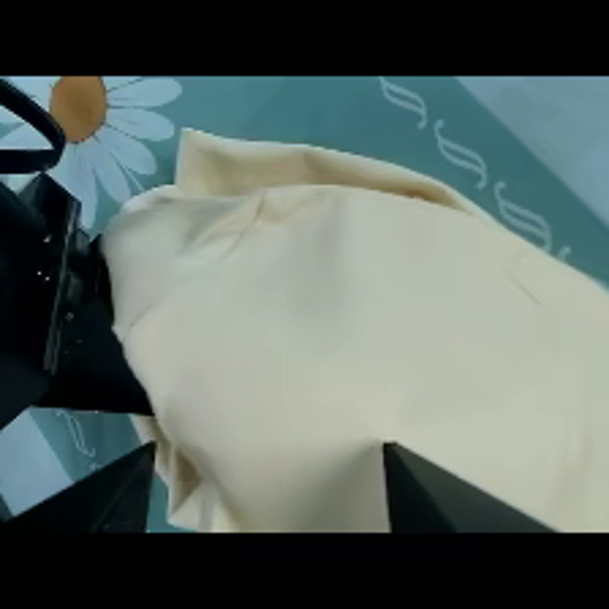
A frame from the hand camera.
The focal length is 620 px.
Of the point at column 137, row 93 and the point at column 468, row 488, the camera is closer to the point at column 468, row 488.
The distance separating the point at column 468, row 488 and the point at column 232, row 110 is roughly 8.3in.
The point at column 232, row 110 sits 11.5in from the camera.
